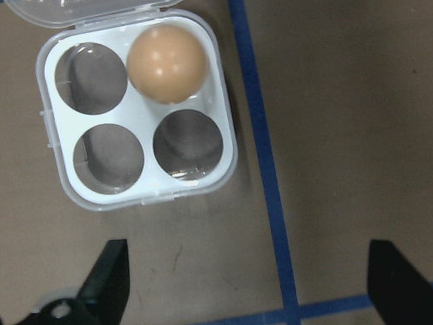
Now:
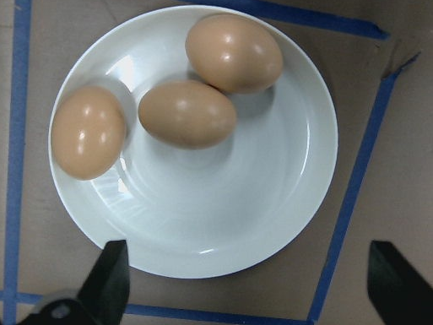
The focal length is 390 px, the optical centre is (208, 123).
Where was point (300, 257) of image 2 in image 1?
out of view
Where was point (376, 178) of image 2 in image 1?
out of view
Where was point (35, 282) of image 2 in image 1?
out of view
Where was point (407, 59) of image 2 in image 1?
out of view
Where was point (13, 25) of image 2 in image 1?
out of view
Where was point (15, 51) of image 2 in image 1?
out of view
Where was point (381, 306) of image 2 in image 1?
on the gripper
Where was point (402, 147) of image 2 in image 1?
out of view
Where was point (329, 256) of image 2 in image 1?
out of view
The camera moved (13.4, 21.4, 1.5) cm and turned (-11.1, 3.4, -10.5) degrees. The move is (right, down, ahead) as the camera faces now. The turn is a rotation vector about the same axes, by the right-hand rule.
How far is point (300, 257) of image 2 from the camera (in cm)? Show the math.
Same point in image 1: out of view, so can't triangulate
Depth ≈ 33.1 cm
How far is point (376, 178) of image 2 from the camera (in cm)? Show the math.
Same point in image 1: out of view, so can't triangulate
Depth ≈ 31.3 cm
